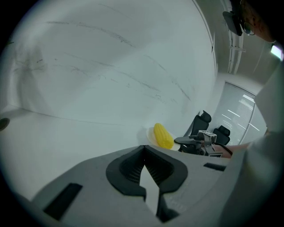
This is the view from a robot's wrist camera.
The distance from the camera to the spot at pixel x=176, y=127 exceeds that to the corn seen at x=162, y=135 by 48 cm.
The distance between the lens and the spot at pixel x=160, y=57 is 24 cm.
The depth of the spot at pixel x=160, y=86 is 32 cm.
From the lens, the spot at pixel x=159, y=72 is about 28 cm away.
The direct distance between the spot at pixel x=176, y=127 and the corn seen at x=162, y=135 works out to 58 cm.
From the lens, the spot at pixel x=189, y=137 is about 24 cm away.
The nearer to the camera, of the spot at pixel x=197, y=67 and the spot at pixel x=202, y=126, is the spot at pixel x=197, y=67.
